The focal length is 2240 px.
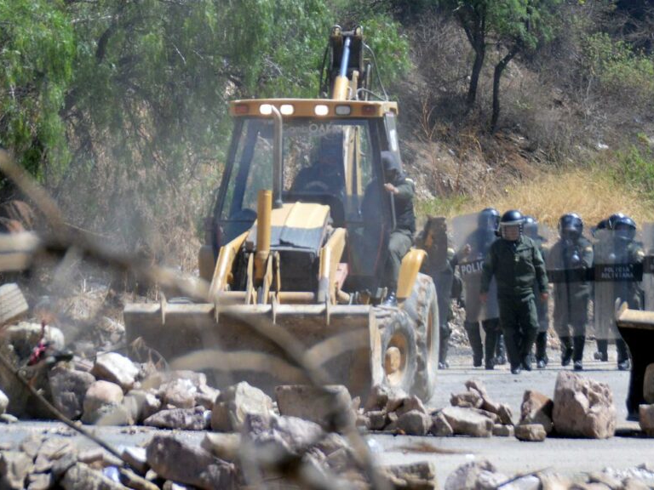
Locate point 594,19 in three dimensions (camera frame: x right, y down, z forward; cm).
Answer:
(789, -663, 6591)

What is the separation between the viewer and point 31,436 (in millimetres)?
12530

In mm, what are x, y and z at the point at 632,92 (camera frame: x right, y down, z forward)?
(8507, -4259, 62340)

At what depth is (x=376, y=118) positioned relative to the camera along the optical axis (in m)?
18.6

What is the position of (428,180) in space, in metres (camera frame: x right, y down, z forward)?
(2.29, -1.45, 50.46)

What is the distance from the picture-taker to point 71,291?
5.55 meters

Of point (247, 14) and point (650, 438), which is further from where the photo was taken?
point (247, 14)

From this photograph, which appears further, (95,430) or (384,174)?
(384,174)

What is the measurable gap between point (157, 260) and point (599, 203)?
134 ft

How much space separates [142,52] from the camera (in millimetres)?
28307

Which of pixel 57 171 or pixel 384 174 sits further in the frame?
pixel 57 171

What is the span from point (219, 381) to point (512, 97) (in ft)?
138

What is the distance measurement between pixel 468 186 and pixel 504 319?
980 inches

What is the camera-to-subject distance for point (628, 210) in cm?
4588

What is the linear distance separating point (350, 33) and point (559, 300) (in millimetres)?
6065

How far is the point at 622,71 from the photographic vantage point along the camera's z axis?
6322 cm

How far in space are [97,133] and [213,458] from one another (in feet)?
56.1

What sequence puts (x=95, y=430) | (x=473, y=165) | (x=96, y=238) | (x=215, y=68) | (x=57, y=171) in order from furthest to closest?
(x=473, y=165), (x=215, y=68), (x=57, y=171), (x=95, y=430), (x=96, y=238)

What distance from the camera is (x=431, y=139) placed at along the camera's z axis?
5402 centimetres

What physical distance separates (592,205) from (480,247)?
16.6m

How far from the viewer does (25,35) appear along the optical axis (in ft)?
78.0

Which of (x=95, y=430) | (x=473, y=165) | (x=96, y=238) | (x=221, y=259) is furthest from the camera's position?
(x=473, y=165)

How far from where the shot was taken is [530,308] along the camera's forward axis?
25256 mm
